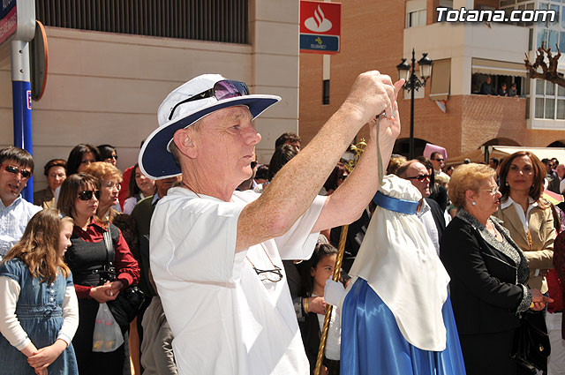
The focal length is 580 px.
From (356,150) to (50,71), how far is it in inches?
285

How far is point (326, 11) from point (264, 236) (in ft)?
36.4

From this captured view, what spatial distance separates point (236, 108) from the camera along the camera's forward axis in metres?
1.97

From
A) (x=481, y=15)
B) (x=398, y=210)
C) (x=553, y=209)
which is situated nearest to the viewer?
(x=398, y=210)

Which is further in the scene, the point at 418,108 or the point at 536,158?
the point at 418,108

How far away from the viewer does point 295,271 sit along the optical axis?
4.35 m

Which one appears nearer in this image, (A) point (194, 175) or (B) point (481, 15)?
(A) point (194, 175)

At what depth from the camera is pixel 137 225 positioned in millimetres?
5355

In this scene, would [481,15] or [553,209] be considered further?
[481,15]

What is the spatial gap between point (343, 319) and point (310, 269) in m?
0.96

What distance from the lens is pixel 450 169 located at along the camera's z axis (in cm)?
1650

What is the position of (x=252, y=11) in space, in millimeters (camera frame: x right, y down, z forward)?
(-511, -2965, 9727)

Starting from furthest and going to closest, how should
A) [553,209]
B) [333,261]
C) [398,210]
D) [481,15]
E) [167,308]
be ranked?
[481,15], [553,209], [333,261], [398,210], [167,308]

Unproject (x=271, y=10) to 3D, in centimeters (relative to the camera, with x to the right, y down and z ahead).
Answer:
(-19, -299, 977)

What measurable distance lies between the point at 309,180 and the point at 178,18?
8486 mm

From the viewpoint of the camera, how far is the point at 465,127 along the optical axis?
2614 cm

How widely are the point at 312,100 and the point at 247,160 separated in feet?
102

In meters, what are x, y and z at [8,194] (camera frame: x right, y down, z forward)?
(-2.17, 0.06, 4.59)

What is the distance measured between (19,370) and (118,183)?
191 cm

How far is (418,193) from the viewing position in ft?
12.5

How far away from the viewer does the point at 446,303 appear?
12.5 feet

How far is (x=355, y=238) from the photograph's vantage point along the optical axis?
4.88 meters

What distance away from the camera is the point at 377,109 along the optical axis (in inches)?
69.3
